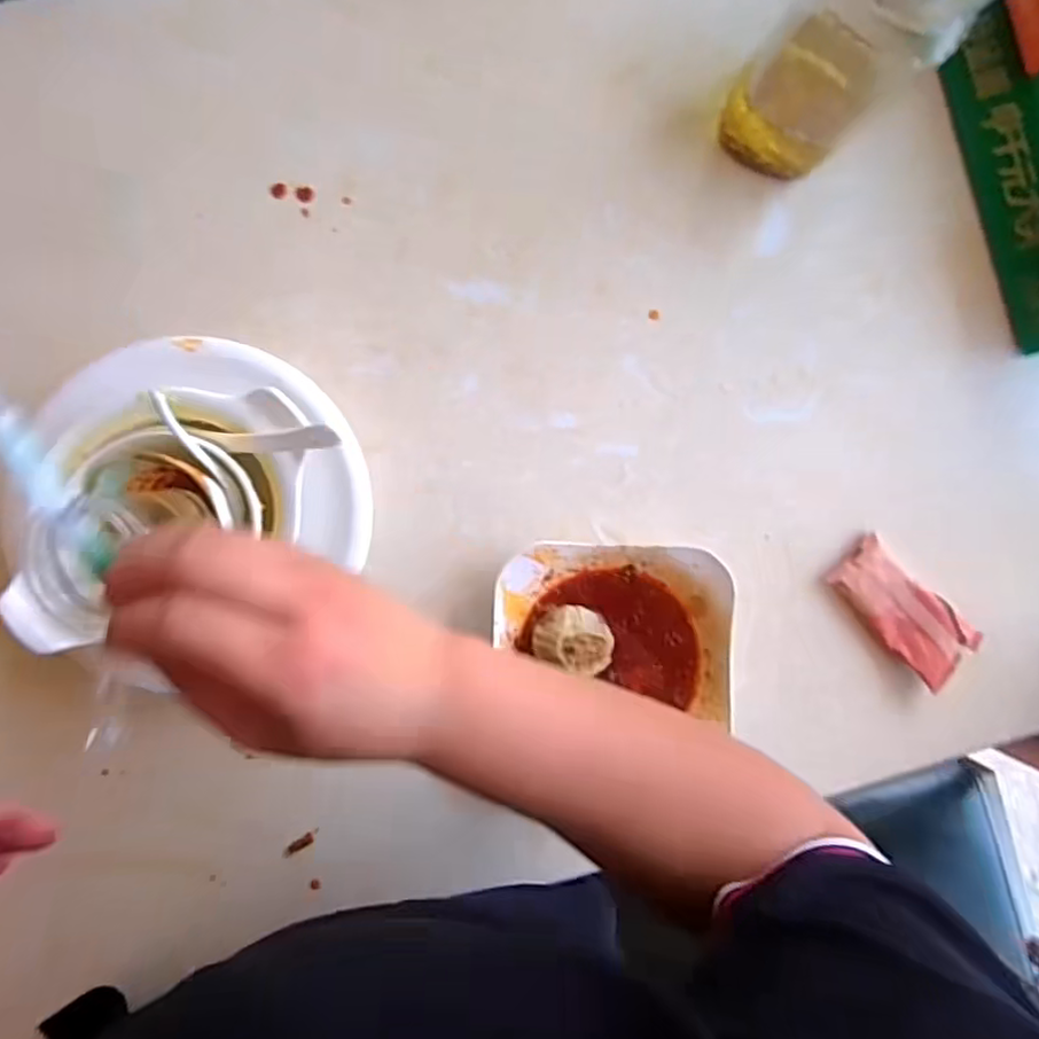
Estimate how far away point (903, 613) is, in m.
0.513
